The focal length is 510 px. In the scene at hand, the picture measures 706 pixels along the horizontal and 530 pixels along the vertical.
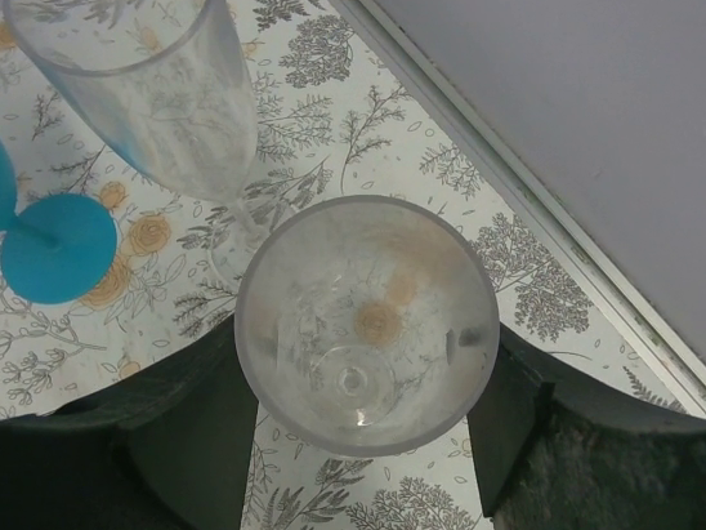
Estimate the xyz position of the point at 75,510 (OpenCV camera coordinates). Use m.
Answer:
(-0.032, 0.028, 0.059)

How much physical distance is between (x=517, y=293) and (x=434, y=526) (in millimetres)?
146

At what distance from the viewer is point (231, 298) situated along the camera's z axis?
0.32 m

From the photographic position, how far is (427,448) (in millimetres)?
294

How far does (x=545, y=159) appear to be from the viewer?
0.35 m

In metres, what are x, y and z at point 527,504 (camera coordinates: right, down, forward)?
(0.032, 0.043, 0.091)

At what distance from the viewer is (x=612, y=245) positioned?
0.35 m

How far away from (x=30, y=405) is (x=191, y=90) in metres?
0.26

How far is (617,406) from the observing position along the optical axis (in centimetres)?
7.6

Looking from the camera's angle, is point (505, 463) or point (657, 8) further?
point (657, 8)

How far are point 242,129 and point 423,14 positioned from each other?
0.867 ft

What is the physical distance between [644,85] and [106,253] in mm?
330

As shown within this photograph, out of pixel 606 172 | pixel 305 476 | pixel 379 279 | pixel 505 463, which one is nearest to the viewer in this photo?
pixel 505 463

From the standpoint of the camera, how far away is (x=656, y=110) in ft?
0.84

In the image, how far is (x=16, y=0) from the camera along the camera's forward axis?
0.12 m

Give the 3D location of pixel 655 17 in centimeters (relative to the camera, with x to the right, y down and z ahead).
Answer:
(14.1, -11.6, 22.7)

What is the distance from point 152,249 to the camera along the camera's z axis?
0.33 metres

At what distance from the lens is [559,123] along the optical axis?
1.060 feet

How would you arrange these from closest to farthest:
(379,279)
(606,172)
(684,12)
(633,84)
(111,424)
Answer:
(111,424)
(379,279)
(684,12)
(633,84)
(606,172)

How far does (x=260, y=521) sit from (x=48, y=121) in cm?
30.4

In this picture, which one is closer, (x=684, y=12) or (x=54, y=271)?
(x=684, y=12)

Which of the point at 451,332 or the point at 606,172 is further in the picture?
the point at 606,172

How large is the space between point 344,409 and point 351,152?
0.784 feet
